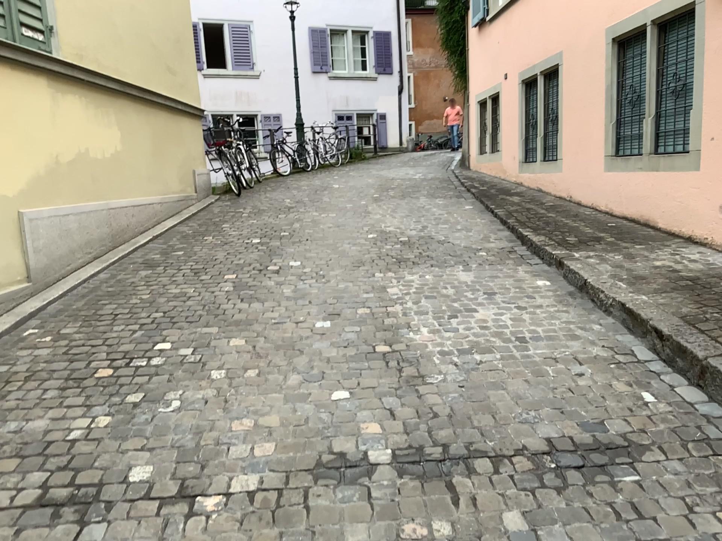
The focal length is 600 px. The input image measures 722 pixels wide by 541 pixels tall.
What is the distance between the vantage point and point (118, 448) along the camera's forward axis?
245cm

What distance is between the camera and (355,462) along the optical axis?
7.59 feet

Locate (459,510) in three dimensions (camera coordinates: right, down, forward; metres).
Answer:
(0.35, 0.81, 2.03)

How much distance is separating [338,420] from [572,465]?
96 centimetres

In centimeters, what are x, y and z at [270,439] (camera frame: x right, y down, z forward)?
(-35, 70, 248)

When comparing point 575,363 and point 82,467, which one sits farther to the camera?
point 575,363

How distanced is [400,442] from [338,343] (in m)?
1.06

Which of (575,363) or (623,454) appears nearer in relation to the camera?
(623,454)

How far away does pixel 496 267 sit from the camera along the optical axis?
482 cm

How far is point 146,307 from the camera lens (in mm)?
4121

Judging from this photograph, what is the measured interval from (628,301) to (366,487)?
2133 millimetres

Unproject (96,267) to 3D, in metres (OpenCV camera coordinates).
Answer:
(-2.11, -0.03, 4.88)

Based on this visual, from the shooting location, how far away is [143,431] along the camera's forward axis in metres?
2.57

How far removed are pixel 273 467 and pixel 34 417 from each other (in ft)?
4.02

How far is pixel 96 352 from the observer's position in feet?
11.2

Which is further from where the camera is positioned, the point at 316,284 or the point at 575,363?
the point at 316,284

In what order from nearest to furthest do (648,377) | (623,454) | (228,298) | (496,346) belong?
(623,454)
(648,377)
(496,346)
(228,298)

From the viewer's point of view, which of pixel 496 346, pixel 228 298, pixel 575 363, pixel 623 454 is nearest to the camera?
pixel 623 454

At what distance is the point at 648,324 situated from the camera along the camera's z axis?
10.7 ft

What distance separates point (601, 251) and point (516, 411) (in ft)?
8.69

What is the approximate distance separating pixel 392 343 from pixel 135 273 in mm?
2518

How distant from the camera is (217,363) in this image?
10.6 feet

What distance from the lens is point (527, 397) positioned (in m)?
2.74
